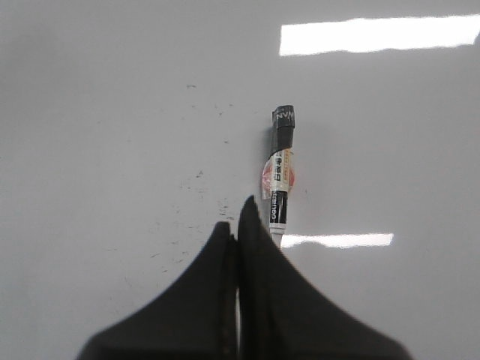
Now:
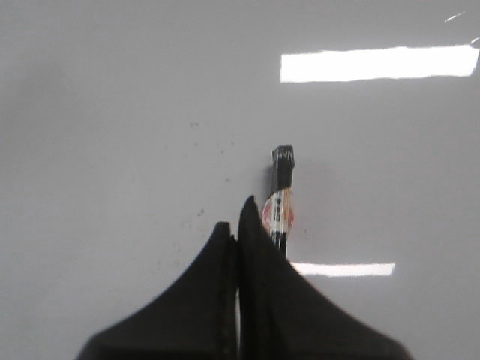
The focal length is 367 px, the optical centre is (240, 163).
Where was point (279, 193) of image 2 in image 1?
[279, 153]
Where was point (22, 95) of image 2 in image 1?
[14, 56]
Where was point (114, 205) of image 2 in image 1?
[111, 167]
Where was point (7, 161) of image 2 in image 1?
[1, 123]
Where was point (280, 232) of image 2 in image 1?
[281, 192]
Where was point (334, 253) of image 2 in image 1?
[334, 214]
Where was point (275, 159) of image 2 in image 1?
[275, 119]
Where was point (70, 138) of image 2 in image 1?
[65, 100]
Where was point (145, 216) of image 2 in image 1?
[144, 178]
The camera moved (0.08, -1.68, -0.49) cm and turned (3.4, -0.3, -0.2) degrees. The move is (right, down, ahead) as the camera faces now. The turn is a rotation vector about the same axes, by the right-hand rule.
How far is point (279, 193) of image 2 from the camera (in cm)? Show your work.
In image 1: (279, 153)
Lens distortion: small
With the camera's turn undone = (279, 153) rotated by (-3.4, 0.3, 0.2) degrees = (281, 175)
Disparity in y = 175 - 193 = -18 px
Pixels from centre = 175 - 163 = 12 px
Depth = (focal length * move down - pixels from centre * move ahead) / disparity = (367 * (-1.68) - 12 * (-0.49)) / (-18) = (-616.56 - (-5.88)) / (-18) = -610.68 / (-18) = 33.9 cm
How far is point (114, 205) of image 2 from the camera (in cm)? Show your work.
In image 1: (111, 167)
Lens distortion: small
With the camera's turn undone = (111, 167) rotated by (-3.4, 0.3, 0.2) degrees = (113, 188)
Disparity in y = 188 - 205 = -17 px
Pixels from centre = 188 - 163 = 25 px
Depth = (focal length * move down - pixels from centre * move ahead) / disparity = (367 * (-1.68) - 25 * (-0.49)) / (-17) = (-616.56 - (-12.25)) / (-17) = -604.31 / (-17) = 35.5 cm
